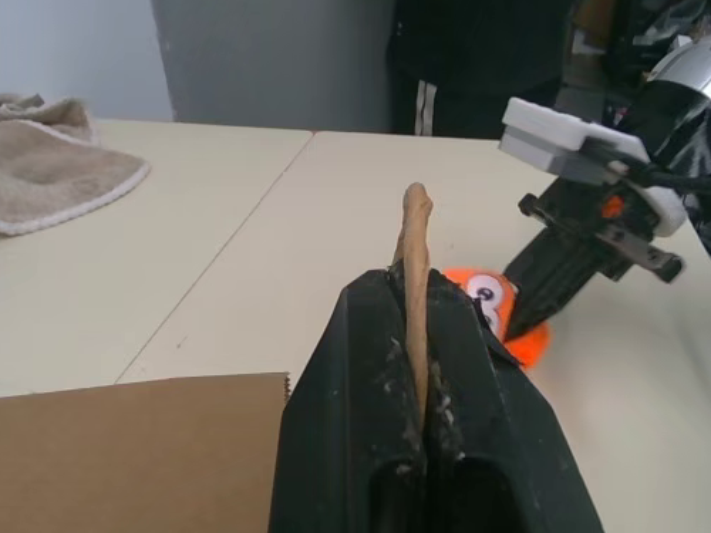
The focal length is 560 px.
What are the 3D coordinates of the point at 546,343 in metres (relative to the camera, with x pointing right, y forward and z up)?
(0.111, 0.331, -0.045)

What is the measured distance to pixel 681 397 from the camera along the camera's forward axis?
1.063 feet

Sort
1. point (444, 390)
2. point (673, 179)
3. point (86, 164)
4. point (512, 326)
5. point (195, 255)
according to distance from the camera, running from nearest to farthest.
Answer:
point (444, 390), point (673, 179), point (512, 326), point (195, 255), point (86, 164)

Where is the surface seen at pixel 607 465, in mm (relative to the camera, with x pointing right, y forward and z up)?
(127, 288, -100)

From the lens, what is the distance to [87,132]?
0.704 meters

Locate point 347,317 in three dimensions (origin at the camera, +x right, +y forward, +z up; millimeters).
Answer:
(-1, 73, -7)

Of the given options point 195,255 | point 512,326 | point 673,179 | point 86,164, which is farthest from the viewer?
point 86,164

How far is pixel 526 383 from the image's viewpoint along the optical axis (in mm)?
68

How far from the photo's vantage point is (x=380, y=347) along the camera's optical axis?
6.7 cm

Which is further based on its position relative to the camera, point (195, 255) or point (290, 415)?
point (195, 255)

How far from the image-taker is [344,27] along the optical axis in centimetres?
92.2

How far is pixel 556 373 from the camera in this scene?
33.5cm

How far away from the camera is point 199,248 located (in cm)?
47.6

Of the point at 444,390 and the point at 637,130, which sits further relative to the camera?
the point at 637,130

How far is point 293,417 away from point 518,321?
0.271m

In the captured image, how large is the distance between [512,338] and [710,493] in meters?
0.116

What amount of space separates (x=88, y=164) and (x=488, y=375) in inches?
24.82

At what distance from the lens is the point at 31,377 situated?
0.353 metres

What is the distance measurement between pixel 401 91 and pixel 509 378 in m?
0.956

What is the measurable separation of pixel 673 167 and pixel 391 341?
0.820ft

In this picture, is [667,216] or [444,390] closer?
[444,390]

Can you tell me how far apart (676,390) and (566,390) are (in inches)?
2.56

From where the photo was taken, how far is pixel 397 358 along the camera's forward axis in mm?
66
